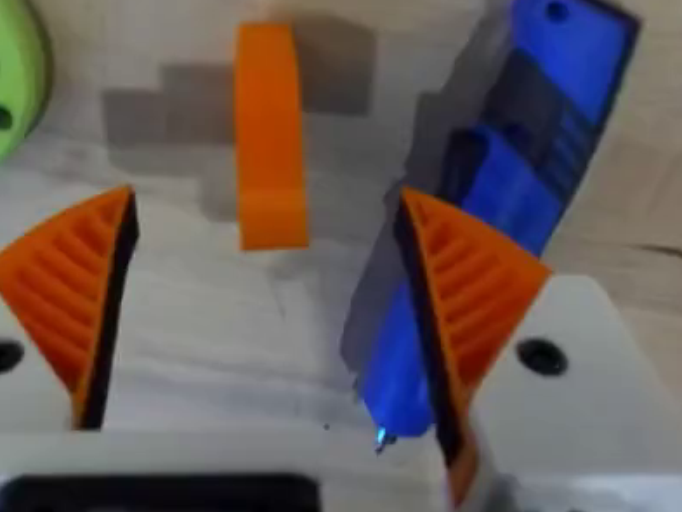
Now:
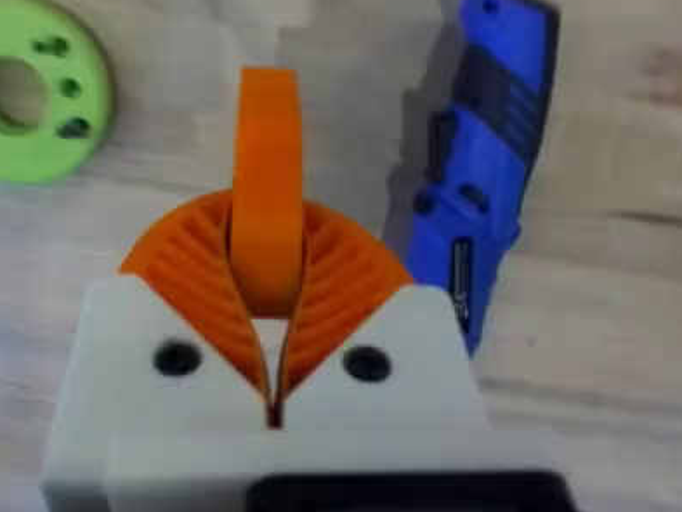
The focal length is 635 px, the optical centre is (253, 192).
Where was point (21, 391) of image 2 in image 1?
out of view
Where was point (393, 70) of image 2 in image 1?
[412, 67]
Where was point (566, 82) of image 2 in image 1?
[622, 97]
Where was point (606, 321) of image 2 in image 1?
hidden
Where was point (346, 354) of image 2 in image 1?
on the gripper
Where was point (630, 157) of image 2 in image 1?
[677, 188]
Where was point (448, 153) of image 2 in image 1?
[471, 183]
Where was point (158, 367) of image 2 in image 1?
on the gripper
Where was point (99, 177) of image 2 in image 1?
[31, 170]
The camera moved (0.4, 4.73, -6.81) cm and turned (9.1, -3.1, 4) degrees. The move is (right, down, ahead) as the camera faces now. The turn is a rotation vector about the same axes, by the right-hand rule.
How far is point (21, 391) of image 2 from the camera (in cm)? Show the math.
Match in image 1: out of view, so can't triangulate
Depth ~ 38.6 cm
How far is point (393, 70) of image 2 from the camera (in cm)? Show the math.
Match in image 1: (412, 67)
Lens distortion: small
Without the rotation = (412, 67) rotated by (-9.1, 3.1, -4) degrees = (440, 156)
Disparity in y = 156 - 70 = 86 px
Pixels from centre = 156 - 192 = -36 px
Depth = (focal length * move down - pixels from centre * move ahead) / disparity = (635 * 4.73 - (-36) * (-6.81)) / 86 = (3003.55 - 245.16) / 86 = 2758.39 / 86 = 32.1 cm
